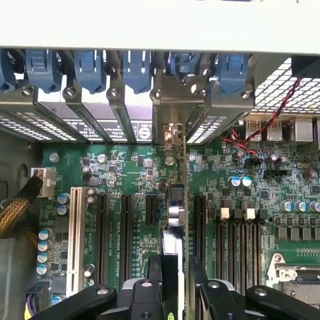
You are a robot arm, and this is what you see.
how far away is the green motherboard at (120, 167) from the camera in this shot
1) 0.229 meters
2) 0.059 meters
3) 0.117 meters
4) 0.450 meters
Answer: 1
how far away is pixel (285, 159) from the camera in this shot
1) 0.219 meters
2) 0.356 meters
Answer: 1
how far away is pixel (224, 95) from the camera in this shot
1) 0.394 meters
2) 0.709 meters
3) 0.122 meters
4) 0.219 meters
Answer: 3
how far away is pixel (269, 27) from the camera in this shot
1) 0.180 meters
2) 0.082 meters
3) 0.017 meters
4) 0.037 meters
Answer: 2
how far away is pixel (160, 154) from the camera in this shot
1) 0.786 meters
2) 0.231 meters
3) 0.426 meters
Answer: 2
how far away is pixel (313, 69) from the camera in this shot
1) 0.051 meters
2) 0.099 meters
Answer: 2
